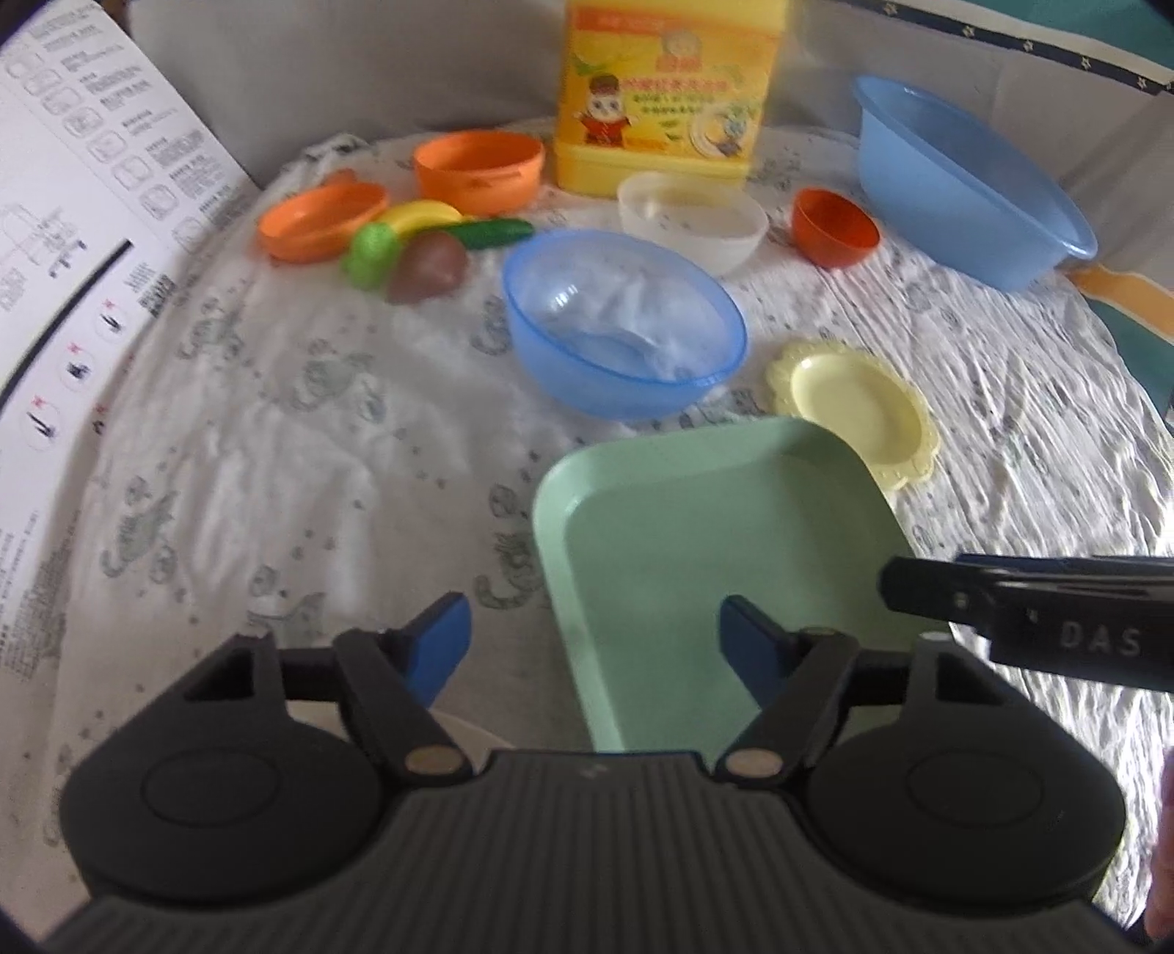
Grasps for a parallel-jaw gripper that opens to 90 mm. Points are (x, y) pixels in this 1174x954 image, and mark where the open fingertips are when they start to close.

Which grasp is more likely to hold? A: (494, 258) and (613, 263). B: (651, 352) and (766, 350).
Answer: B

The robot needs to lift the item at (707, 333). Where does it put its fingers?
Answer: [[471, 307], [605, 318]]

